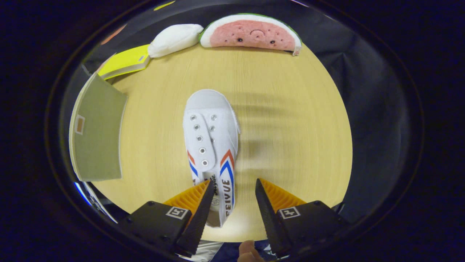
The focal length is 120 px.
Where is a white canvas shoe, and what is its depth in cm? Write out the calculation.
Pixel: (210, 124)
Endpoints: (188, 161), (236, 155)
Size in the image = √((236 − 188)² + (161 − 155)²) = 48 px
True size ≈ 6.9 cm
Depth = focal length × true size / size in the image = 120 × 6.9 / 48 = 17.2 cm
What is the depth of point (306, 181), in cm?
18.4
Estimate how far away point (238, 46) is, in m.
0.268
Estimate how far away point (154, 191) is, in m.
0.173
